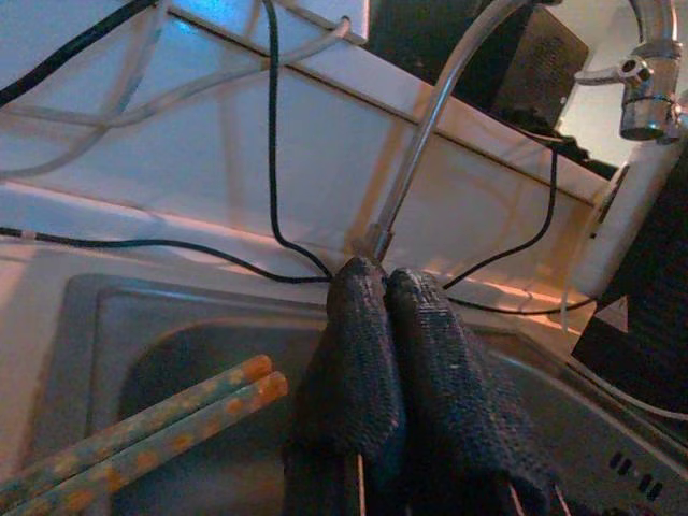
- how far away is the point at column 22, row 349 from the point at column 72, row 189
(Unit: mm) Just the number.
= 176
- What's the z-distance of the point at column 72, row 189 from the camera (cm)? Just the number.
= 36.3
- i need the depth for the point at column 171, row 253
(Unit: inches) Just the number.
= 16.0
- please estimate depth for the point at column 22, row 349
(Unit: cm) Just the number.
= 23.6
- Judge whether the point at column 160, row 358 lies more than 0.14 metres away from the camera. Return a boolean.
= True
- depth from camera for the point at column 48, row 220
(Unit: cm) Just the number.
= 35.5
